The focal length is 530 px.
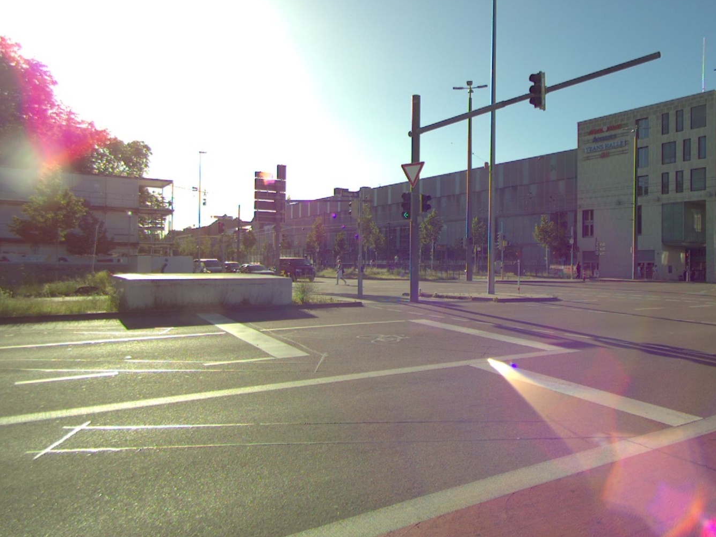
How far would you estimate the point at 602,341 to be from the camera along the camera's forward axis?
28.9ft

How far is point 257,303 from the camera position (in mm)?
13184

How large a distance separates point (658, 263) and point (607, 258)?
21.8ft

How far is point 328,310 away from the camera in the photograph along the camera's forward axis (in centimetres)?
1241

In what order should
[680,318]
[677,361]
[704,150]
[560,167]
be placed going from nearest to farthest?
[677,361]
[680,318]
[704,150]
[560,167]

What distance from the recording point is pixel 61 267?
1037 inches

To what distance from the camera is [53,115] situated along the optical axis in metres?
50.1

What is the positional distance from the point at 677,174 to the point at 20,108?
228 ft

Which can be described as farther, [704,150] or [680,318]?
[704,150]

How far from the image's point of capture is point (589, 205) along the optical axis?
7140 cm

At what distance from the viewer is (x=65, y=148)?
2102 inches

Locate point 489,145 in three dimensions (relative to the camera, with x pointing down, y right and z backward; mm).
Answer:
(-4453, 4946, -19658)

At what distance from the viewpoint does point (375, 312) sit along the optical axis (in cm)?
1214

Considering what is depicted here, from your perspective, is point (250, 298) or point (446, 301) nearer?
point (250, 298)

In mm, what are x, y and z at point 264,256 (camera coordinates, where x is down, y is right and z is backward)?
(-1607, -13248, -75977)

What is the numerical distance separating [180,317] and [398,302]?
19.4 ft

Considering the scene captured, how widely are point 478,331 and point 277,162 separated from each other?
26.1 metres

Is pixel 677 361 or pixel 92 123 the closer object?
pixel 677 361

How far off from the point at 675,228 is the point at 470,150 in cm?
3622

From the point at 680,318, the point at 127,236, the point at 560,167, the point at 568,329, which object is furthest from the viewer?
the point at 560,167

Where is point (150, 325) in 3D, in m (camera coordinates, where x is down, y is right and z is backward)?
(1.03, -3.94, -10.28)

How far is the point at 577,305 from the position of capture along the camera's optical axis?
591 inches

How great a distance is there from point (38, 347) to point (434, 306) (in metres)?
8.96
